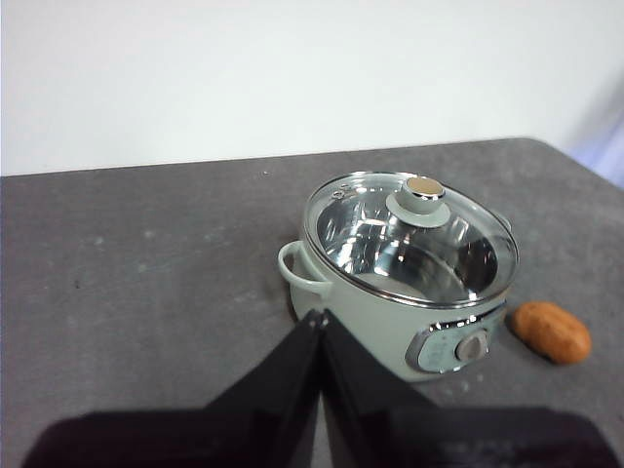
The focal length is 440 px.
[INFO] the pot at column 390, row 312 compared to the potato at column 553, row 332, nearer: the pot
